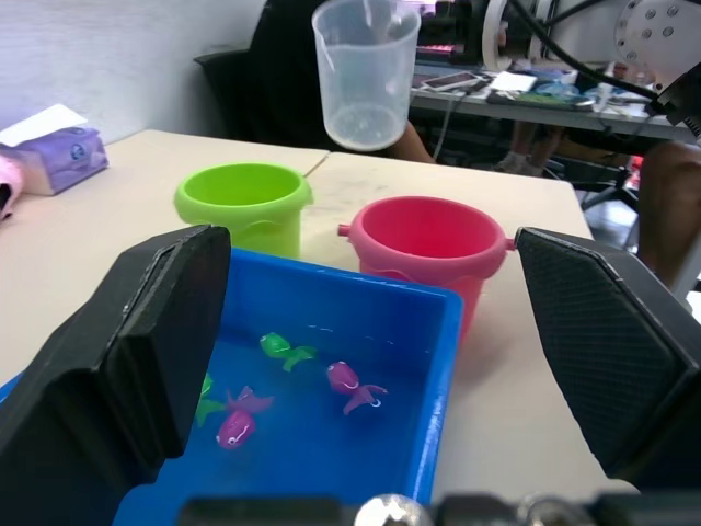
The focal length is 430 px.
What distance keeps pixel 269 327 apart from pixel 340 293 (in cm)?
6.4

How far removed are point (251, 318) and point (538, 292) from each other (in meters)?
0.245

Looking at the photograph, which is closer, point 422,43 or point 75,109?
point 422,43

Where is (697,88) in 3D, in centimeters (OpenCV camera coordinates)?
(22.8, -11.3, 27.8)

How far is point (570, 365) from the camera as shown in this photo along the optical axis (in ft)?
0.256

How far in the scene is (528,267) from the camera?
96 mm

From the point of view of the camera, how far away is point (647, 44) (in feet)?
0.924

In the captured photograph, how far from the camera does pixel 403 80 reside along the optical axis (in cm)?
33.1

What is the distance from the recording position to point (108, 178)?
641 millimetres

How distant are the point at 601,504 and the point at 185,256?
6.7 centimetres

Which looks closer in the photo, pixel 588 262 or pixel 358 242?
pixel 588 262

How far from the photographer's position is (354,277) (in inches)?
10.68

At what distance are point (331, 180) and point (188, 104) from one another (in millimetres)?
488

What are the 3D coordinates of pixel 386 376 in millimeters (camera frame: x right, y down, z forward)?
(24, 77, 284)

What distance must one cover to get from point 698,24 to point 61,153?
2.295ft

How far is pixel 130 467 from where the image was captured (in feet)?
0.213

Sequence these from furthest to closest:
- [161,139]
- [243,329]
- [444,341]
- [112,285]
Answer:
1. [161,139]
2. [243,329]
3. [444,341]
4. [112,285]

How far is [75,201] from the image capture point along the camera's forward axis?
0.573m

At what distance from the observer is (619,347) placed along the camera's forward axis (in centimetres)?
6.5

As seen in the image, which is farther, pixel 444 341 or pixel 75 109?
pixel 75 109

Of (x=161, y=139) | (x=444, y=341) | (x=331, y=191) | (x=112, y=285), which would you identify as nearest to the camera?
(x=112, y=285)

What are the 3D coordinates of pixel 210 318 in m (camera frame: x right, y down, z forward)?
(-0.027, 0.011, 0.084)
